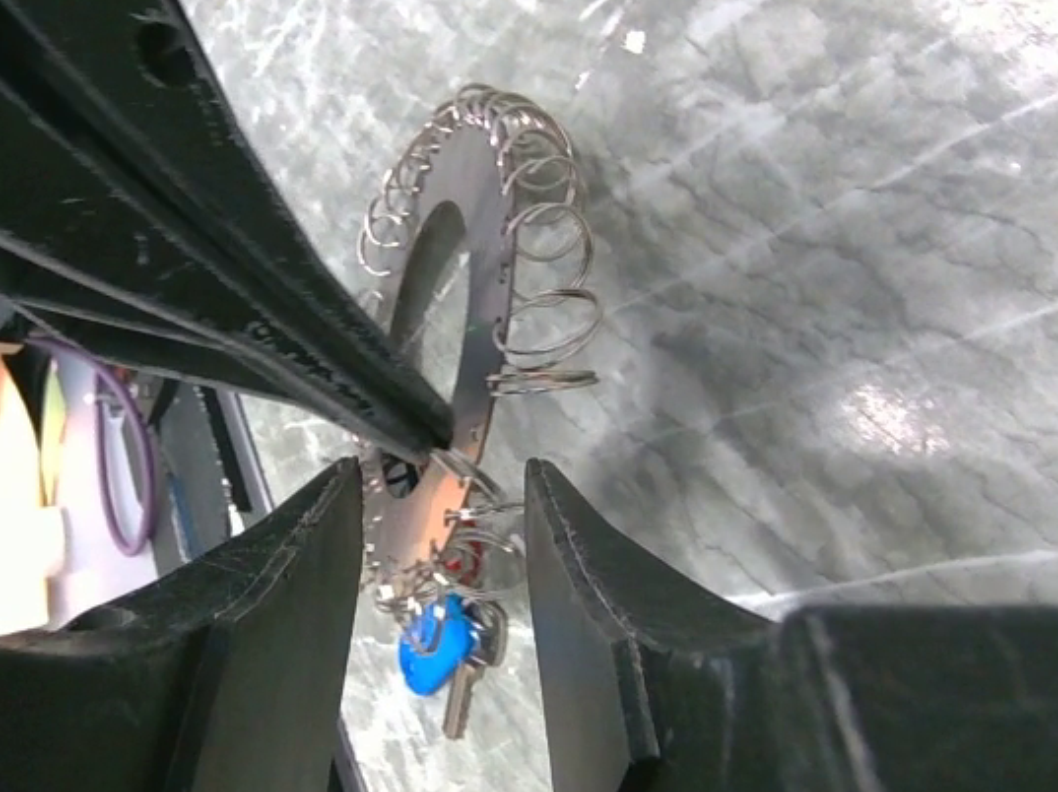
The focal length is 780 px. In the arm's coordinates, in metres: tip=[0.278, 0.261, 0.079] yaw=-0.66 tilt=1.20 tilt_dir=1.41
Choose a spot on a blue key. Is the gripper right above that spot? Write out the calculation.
Blue key: at (438, 645)
Spot straight below the gripper: (439, 476)
Error right in the picture ≈ -0.075 m
Error up in the picture ≈ -0.055 m
Picture right, in the arm's axes = (cos(yaw), sin(yaw)) = (cos(-0.66), sin(-0.66)) = (0.790, -0.613)
Picture up, in the arm's axes = (-sin(yaw), cos(yaw)) = (0.613, 0.790)
Move = error right × picture right + error up × picture up = -0.075 × (0.790, -0.613) + (-0.055) × (0.613, 0.790) = (-0.093, 0.003) m
Target = tip + move = (0.278, 0.261) + (-0.093, 0.003) = (0.185, 0.264) m
Length of the move = √((-0.093)² + 0.003²) = 0.093 m
Lined up (within 0.02 m)? 0.093 ≥ 0.02, so no
